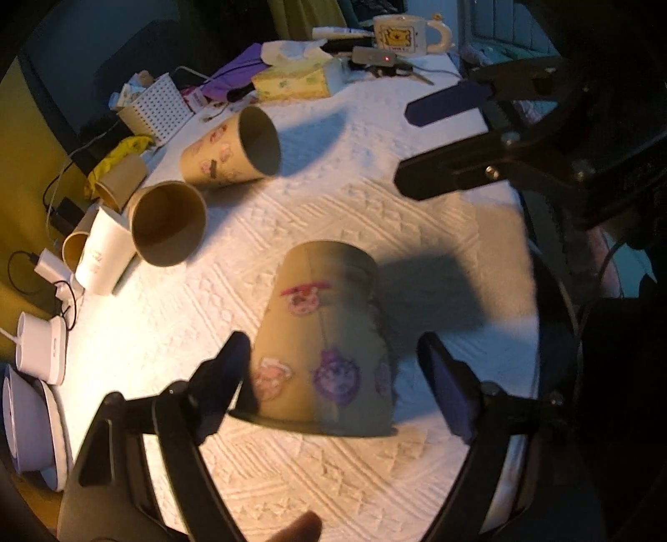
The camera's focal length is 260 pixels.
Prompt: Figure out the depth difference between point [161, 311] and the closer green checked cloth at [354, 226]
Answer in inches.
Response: Not in frame.

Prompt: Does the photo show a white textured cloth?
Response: Yes.

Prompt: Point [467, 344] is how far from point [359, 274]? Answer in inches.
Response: Around 3.2 in.

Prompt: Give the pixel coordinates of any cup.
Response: [329, 333]

